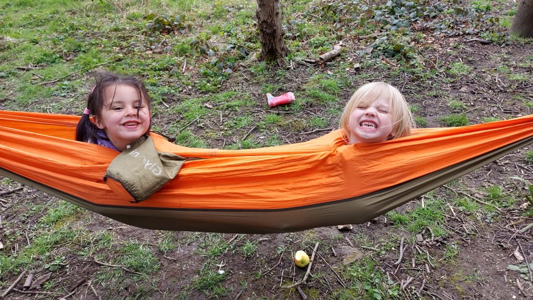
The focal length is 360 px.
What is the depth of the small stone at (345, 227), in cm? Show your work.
Edge pixels: (336, 227), (353, 227)
Real size ~ 12.0 cm
Size in the image = 353 - 336 = 17 px
Depth = focal length * real size / size in the image = 360 * 12.0 / 17 = 254.1 cm
